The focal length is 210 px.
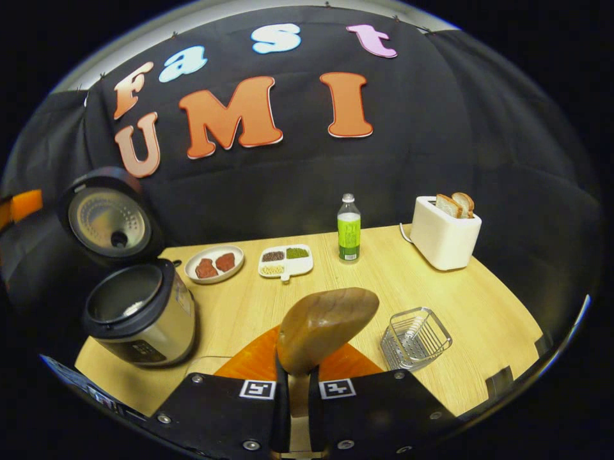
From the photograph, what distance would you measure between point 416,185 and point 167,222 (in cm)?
108.5

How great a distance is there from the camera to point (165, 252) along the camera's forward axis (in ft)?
2.393

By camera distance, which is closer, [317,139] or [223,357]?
[223,357]

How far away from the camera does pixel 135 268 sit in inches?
12.33

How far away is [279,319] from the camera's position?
15.54 inches

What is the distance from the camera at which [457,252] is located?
17.07 inches

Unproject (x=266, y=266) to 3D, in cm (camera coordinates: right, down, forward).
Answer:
(-11.8, 11.9, 57.6)

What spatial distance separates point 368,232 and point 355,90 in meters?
0.618

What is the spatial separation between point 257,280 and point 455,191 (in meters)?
0.918

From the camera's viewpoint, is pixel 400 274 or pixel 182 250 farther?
pixel 182 250

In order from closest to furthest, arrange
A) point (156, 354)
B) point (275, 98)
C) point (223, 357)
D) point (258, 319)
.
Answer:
point (156, 354) < point (223, 357) < point (258, 319) < point (275, 98)

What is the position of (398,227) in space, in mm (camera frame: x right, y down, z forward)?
(367, -12, 760)

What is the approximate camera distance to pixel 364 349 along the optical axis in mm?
300

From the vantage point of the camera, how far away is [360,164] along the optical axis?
0.696 metres

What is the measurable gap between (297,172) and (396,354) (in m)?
0.666

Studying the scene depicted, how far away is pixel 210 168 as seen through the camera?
0.661 m

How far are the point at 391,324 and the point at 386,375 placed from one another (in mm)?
216

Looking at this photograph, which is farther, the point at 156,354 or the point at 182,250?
the point at 182,250

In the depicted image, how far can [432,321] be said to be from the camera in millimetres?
313

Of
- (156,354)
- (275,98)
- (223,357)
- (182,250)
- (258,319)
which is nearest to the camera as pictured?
(156,354)

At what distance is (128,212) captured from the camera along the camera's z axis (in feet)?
0.856

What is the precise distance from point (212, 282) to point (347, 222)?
42.3 cm

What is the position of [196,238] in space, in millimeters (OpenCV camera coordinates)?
(-483, 41, 800)
